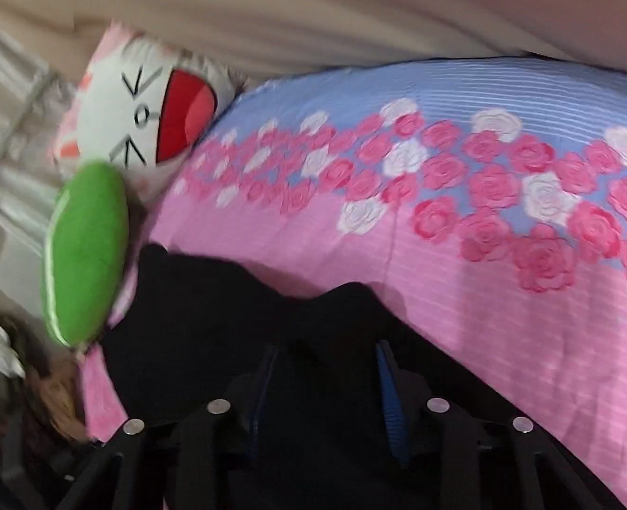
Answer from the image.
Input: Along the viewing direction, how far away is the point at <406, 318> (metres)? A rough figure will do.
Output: 0.15
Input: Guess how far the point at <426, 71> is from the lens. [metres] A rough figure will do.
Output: 0.24
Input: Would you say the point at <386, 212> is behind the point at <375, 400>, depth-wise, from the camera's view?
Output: Yes.
